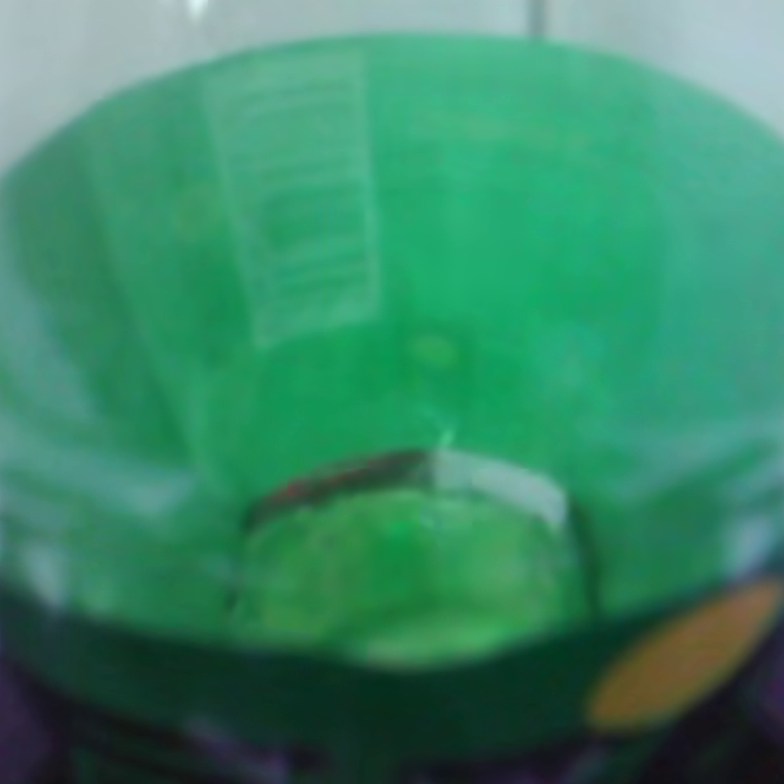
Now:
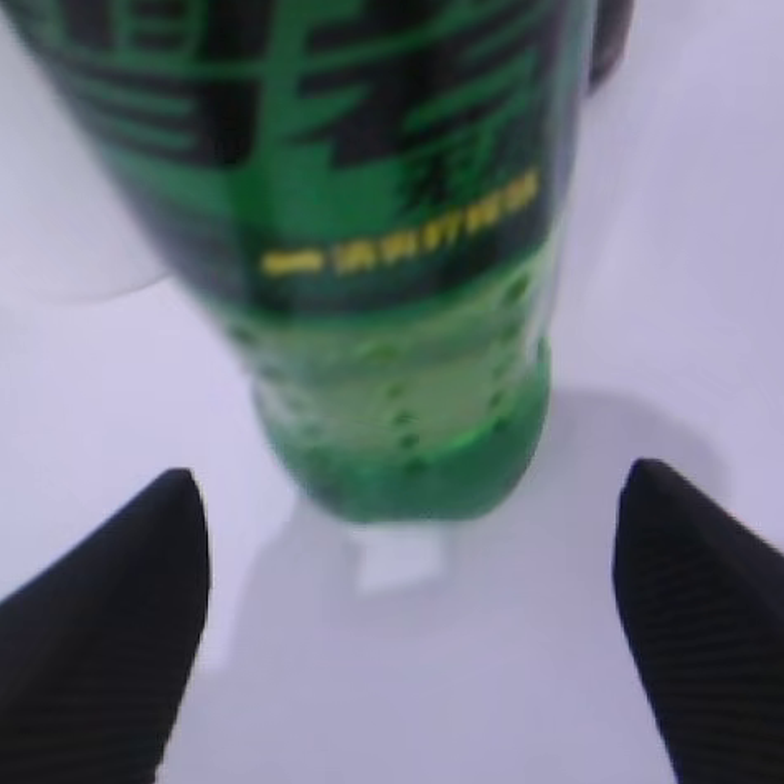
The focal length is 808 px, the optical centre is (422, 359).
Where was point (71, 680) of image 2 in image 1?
on the gripper
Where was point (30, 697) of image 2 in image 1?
on the gripper
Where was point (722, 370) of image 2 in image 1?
out of view
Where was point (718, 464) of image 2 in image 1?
out of view
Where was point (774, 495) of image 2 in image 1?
out of view
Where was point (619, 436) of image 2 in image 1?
out of view
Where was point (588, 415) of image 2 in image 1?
out of view
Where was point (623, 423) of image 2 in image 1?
out of view
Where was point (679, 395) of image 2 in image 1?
out of view
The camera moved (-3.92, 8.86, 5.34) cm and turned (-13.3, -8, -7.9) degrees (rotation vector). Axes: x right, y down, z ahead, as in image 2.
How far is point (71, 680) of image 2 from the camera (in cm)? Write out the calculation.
Match in image 1: it moves with the camera, so can't triangulate
Estimated depth ≈ 7.7 cm
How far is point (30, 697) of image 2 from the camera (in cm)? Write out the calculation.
Match in image 1: it moves with the camera, so can't triangulate
Estimated depth ≈ 6.9 cm
